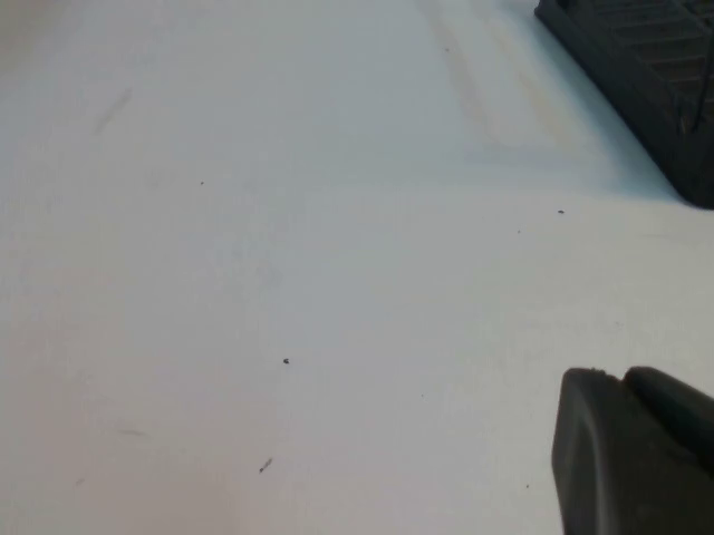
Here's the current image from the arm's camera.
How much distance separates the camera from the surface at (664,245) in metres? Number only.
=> 0.332
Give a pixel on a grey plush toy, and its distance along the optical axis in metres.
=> Not visible
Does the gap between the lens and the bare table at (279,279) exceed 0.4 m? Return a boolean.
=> False
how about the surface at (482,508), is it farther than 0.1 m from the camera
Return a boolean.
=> True
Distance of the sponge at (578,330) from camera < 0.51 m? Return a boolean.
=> Sponge not found
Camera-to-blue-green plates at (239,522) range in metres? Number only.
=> Blue-green plates not visible
